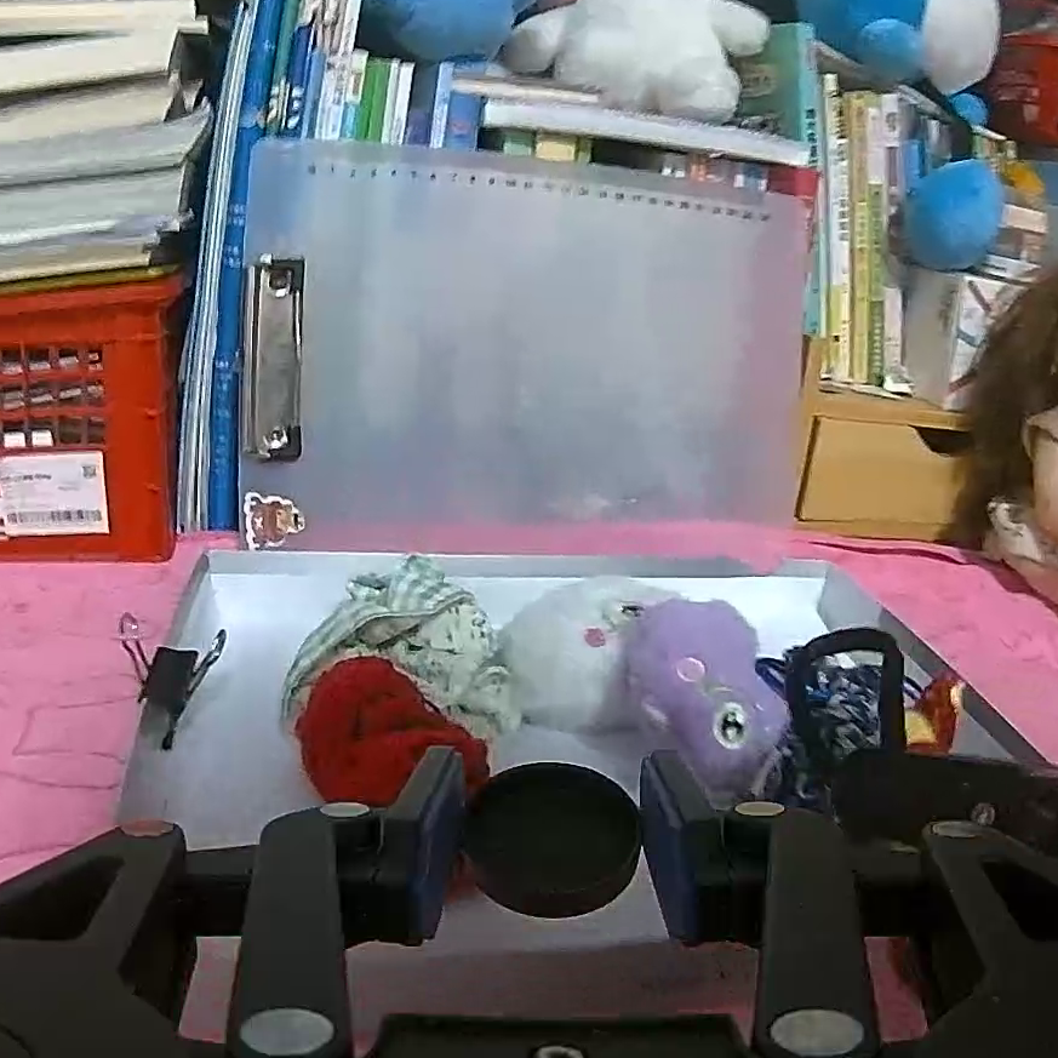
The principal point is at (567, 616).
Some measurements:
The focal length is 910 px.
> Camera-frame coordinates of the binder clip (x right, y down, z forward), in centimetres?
[-12.5, 4.0, 27.6]
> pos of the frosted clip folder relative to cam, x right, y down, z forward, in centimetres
[-1.6, -10.7, 46.5]
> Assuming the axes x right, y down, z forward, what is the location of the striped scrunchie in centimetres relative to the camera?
[-5.8, 2.6, 31.4]
